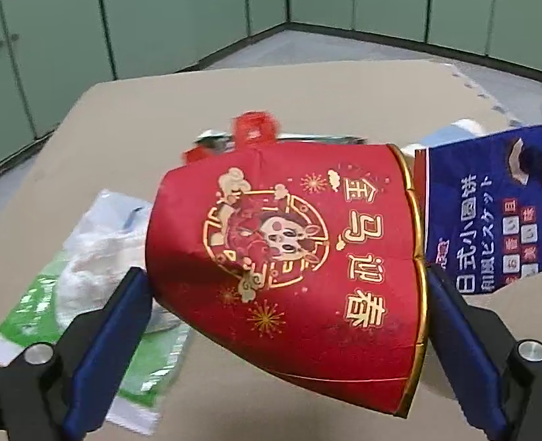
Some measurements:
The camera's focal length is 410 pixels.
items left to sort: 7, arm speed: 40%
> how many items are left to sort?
There are 7 items left to sort.
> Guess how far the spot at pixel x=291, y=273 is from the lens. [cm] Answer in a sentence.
The camera is separated from the spot at pixel x=291, y=273 by 10.4 centimeters.
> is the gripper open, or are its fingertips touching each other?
Open, fingertips apart
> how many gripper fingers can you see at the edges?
Two
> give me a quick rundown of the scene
A shiny red item with gold festive print sits front and center between the gripper fingers, over a beige table. A dark blue package with white lettering is on the right, and a green and white wrapper is on the left. Pale green panels and a grey floor show in the background.
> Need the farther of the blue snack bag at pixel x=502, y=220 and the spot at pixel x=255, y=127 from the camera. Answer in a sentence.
Of the blue snack bag at pixel x=502, y=220 and the spot at pixel x=255, y=127, the more distant from the viewpoint is the spot at pixel x=255, y=127.
